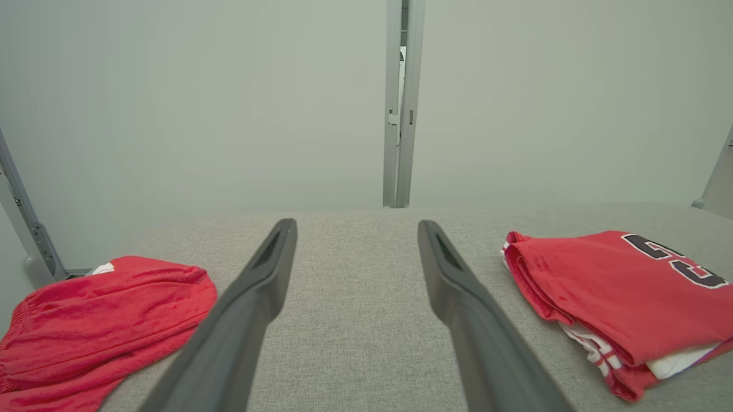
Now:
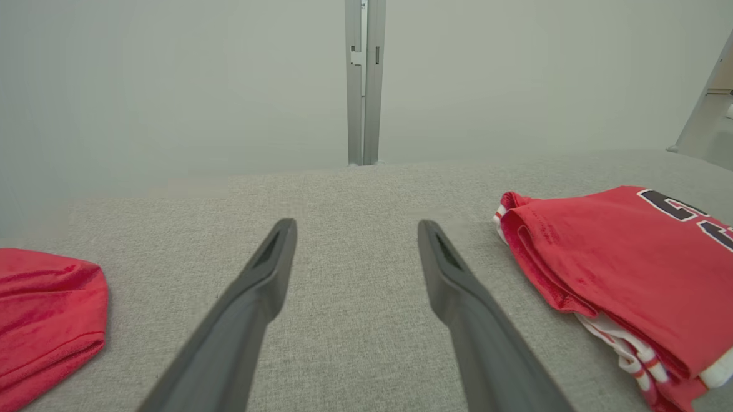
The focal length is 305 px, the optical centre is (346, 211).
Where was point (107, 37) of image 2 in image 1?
[198, 100]
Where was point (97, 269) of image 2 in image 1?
[205, 272]
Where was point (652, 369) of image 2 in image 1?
[609, 359]
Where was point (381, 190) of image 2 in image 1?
[412, 228]
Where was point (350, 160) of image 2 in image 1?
[384, 204]
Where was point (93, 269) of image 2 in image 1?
[203, 272]
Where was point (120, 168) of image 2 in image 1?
[192, 202]
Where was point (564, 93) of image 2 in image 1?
[583, 150]
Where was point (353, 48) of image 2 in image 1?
[390, 111]
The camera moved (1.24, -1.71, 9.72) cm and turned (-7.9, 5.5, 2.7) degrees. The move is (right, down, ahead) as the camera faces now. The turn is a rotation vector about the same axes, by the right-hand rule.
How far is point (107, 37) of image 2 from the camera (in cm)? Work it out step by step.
Match in image 1: (198, 100)
Lens distortion: too large to triangulate
Estimated depth: about 56.3 cm
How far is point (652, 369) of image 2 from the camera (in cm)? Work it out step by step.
Match in image 1: (609, 359)
Lens distortion: too large to triangulate
Estimated depth: about 16.3 cm
